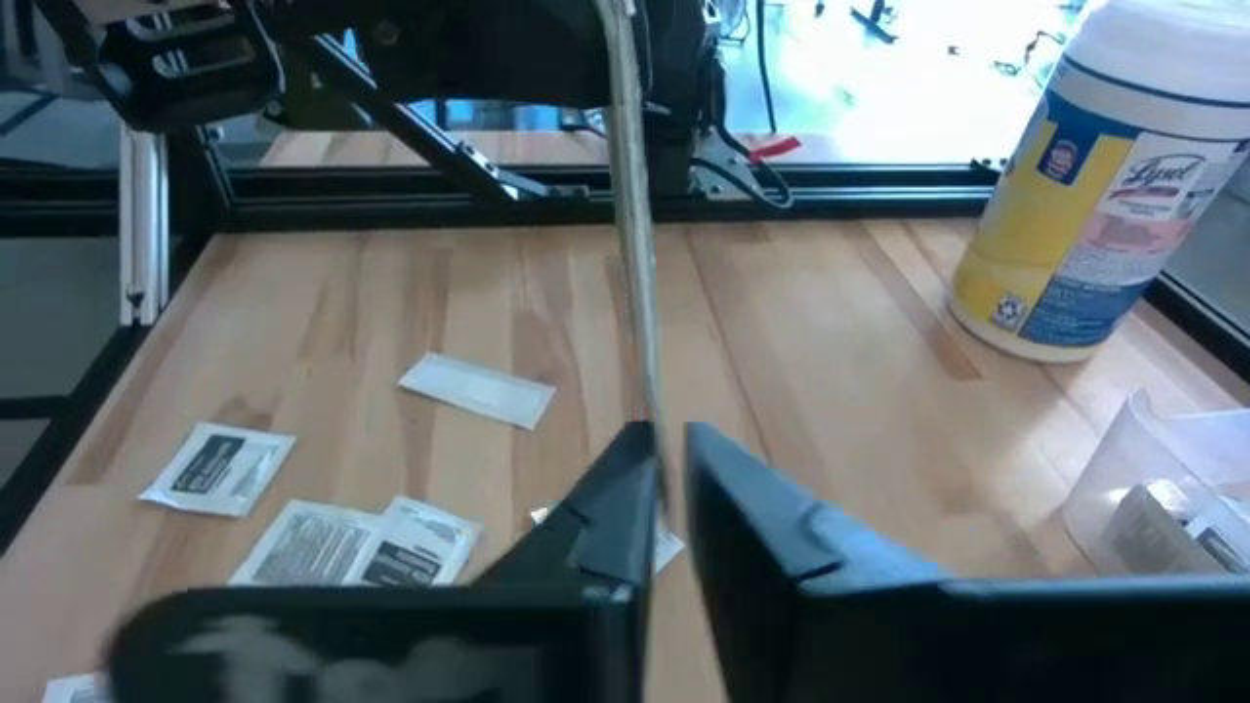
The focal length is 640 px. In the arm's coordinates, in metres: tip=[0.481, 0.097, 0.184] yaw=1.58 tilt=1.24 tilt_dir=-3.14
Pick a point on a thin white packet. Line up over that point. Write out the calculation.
Thin white packet: pixel (418, 547)
Going straight down, the gripper lands: below the image
Offset right in the image ≈ -0.106 m
Offset up in the image ≈ 0.099 m
Image right, in the arm's axes = (cos(yaw), sin(yaw)) = (cos(1.58), sin(1.58)) = (-0.009, 1.000)
Image up, in the arm's axes = (-sin(yaw), cos(yaw)) = (-1.000, -0.009)
Move = offset right · image right + offset up · image up = -0.106 · (-0.009, 1.000) + 0.099 · (-1.000, -0.009) = (-0.098, -0.107) m
New position = tip + move = (0.481, 0.097) + (-0.098, -0.107) = (0.383, -0.010) m
Length of the move = √((-0.098)² + (-0.107)²) = 0.145 m
Lined up already (within 0.02 m)? 0.145 ≥ 0.02, so no
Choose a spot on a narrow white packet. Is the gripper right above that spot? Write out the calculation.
Narrow white packet: pixel (215, 479)
Going straight down, the gripper lands: below the image
Offset right in the image ≈ -0.217 m
Offset up in the image ≈ 0.133 m
Image right, in the arm's axes = (cos(yaw), sin(yaw)) = (cos(1.58), sin(1.58)) = (-0.009, 1.000)
Image up, in the arm's axes = (-sin(yaw), cos(yaw)) = (-1.000, -0.009)
Move = offset right · image right + offset up · image up = -0.217 · (-0.009, 1.000) + 0.133 · (-1.000, -0.009) = (-0.131, -0.218) m
New position = tip + move = (0.481, 0.097) + (-0.131, -0.218) = (0.350, -0.121) m
Length of the move = √((-0.131)² + (-0.218)²) = 0.254 m
Lined up (within 0.02 m)? 0.254 ≥ 0.02, so no
